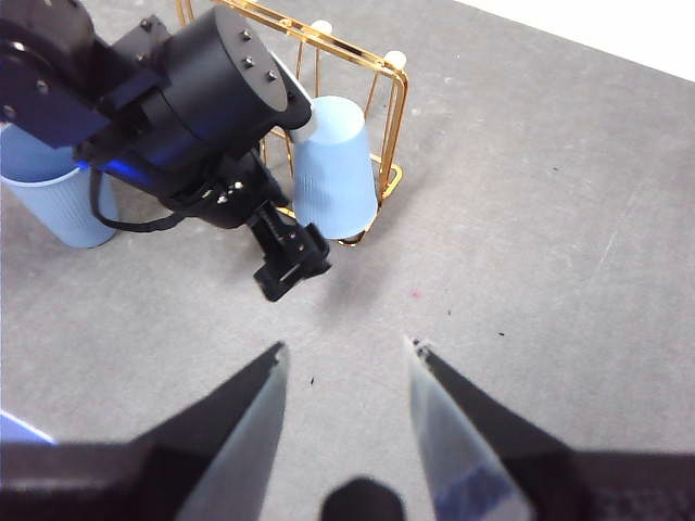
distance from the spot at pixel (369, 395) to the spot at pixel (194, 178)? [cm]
24.0 cm
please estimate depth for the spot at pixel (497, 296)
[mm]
486 mm
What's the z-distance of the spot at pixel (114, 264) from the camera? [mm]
457 mm
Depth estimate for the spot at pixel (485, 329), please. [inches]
18.4 in
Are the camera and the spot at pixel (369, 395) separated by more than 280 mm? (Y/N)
Y
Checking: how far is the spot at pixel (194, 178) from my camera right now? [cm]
27.9 cm
